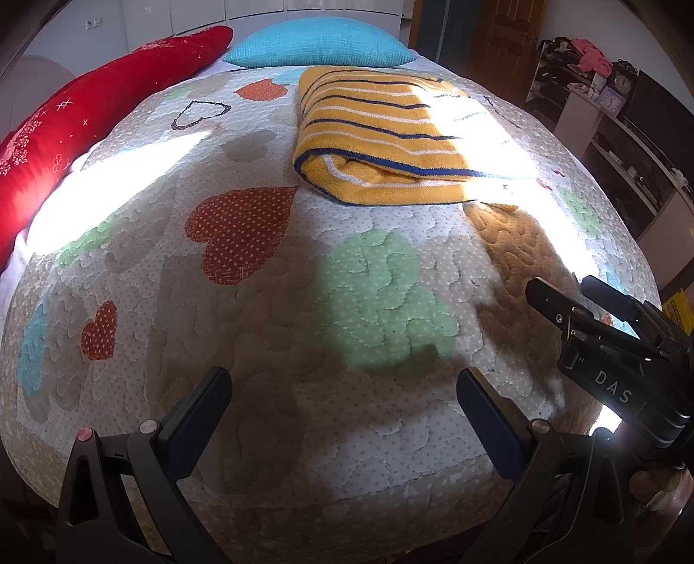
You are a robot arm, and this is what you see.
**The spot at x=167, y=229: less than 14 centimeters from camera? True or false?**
False.

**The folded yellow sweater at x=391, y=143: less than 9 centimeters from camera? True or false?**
False.

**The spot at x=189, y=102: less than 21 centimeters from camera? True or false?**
False.

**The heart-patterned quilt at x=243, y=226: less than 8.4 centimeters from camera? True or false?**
False.

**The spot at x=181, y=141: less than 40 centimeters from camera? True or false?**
True.

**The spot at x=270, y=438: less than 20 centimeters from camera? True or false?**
True.

